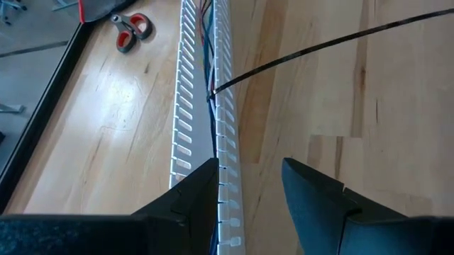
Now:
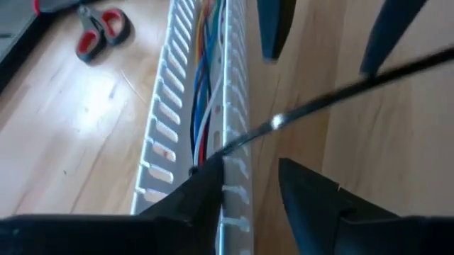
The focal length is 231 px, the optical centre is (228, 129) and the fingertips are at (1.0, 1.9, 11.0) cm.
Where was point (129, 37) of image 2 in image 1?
[152, 33]
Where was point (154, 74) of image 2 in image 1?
[173, 54]
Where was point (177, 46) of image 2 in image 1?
[187, 33]
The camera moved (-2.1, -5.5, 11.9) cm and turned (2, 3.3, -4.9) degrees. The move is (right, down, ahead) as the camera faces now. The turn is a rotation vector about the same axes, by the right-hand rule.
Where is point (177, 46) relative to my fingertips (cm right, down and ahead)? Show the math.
In image 1: (187, 33)
Lens distortion: small
Corrected for the turn = (187, 33) rotated by (-2, -3.3, 4.9) degrees = (182, 38)
Disparity in y = 38 - 46 = -8 px, too small to triangulate
Estimated depth ≈ 18.9 cm
Right of the camera = (x - centre x) * depth / focal length = (177 - 228) * 18.9 / 231 = -4.2 cm
Down from the camera = (y - centre y) * depth / focal length = (46 - 129) * 18.9 / 231 = -6.8 cm
Offset = (right, down, depth) - fingertips = (-4.2, -6.8, 18.9) - (1.0, 1.9, 11.0) = (-5.2, -8.7, 7.9) cm
If I closed now, would that point be between the fingertips? no
